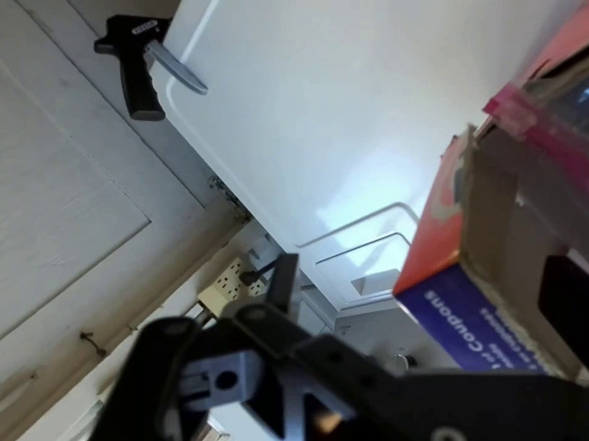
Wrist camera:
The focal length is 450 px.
Q: What's the range from the camera to pixel <218, 260>?
A. 89 centimeters
B. 15 centimeters
C. 27 centimeters
D. 49 centimeters
A: A
Q: How far is pixel <542, 214> from where the picture was taken?
A. 14 centimeters
B. 20 centimeters
C. 40 centimeters
D. 28 centimeters
A: B
Q: Work out how far pixel <78, 101> is from the camera's viewpoint.
A. 92 centimeters
B. 132 centimeters
A: A
Q: Tell me the distance between pixel <24, 327> and pixel <218, 260>.
A. 13 centimeters
B. 20 centimeters
C. 33 centimeters
A: C
Q: Give the depth of pixel <61, 92> relative to the camera.
A. 91 centimeters
B. 371 centimeters
C. 184 centimeters
D. 749 centimeters
A: A
Q: Estimate the distance from the camera to pixel <261, 122>.
A. 30 centimeters
B. 14 centimeters
C. 7 centimeters
D. 63 centimeters
A: D
Q: Depth comparison between pixel <24, 327> and pixel <321, 130>: which is farther?
A. pixel <321, 130>
B. pixel <24, 327>
A: B
